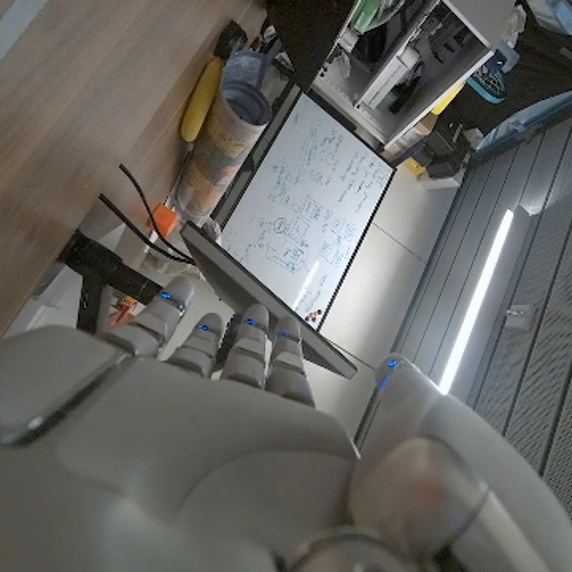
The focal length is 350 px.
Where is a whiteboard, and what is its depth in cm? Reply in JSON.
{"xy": [296, 224], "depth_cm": 207.0}
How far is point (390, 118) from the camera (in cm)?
236.4
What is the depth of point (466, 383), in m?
1.814
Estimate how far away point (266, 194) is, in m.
2.000
